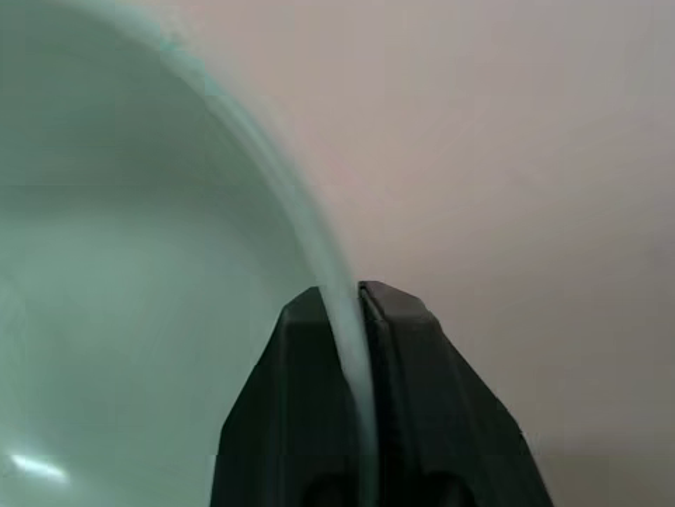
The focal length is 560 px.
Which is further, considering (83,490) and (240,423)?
(83,490)

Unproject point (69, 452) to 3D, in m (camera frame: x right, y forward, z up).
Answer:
(-0.062, 0.123, -0.047)

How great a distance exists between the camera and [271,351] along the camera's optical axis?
0.229 ft

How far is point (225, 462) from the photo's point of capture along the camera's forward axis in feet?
0.20

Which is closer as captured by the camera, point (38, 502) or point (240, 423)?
point (240, 423)

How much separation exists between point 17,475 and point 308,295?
9.7 centimetres

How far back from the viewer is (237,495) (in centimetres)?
5.9

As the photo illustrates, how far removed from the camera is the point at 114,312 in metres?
0.12

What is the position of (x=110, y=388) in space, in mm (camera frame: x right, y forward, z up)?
(-51, 120, -30)

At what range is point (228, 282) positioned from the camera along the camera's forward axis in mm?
105

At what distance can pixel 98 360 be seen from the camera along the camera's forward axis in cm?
12.1

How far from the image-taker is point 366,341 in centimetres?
7.3

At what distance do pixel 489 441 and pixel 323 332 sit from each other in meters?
0.02

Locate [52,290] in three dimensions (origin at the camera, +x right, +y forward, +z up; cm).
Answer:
(-6.5, 12.1, -0.8)

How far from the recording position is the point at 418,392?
6.5 cm

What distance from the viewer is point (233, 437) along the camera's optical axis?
6.3 cm

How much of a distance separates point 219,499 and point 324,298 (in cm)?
2.9
